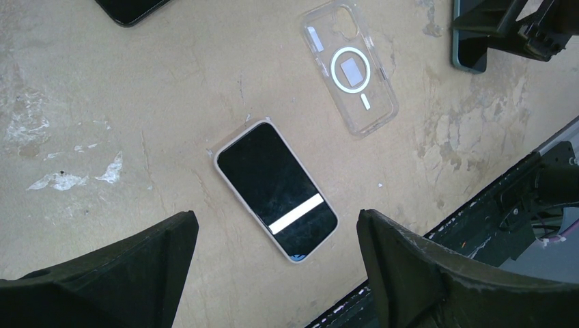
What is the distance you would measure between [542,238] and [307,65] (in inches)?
19.10

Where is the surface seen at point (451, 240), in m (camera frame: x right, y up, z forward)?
(0.224, -0.104, 0.415)

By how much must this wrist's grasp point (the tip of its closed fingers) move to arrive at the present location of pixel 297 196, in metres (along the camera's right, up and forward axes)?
(0.011, -0.007, 0.168)

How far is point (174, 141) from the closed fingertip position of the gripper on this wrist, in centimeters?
17.8

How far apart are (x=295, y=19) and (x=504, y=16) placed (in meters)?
0.236

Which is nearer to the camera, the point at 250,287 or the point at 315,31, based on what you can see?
the point at 250,287

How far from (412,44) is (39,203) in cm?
44.2

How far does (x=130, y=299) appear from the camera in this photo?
0.285 feet

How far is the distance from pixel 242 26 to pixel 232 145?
0.409ft

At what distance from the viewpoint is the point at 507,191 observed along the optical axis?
44.2 centimetres

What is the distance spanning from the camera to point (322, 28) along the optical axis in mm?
338

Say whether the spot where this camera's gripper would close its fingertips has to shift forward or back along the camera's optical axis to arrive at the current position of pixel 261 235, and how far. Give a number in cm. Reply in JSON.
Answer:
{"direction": "forward", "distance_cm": 16.7}

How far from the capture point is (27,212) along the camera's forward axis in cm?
24.1

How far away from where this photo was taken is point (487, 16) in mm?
353

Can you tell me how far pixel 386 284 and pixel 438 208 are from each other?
34.1cm

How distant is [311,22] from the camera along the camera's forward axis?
33.2 centimetres

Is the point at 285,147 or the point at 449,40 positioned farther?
the point at 449,40

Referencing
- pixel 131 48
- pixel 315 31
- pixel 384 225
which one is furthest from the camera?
pixel 315 31

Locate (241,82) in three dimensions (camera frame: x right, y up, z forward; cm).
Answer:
(-5.5, 8.8, 30.5)

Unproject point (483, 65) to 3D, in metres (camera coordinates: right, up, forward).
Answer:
(0.274, 0.146, 0.421)

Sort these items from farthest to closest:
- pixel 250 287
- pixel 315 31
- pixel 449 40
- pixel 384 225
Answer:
pixel 449 40 → pixel 315 31 → pixel 250 287 → pixel 384 225

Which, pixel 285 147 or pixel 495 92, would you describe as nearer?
pixel 285 147

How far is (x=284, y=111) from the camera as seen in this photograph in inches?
12.68

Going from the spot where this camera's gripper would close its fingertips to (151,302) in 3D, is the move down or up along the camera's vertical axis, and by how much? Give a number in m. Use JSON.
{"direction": "down", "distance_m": 0.021}

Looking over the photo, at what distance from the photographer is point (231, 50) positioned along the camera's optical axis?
0.985 ft

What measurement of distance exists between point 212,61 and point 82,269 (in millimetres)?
258

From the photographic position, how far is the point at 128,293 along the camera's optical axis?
0.281 feet
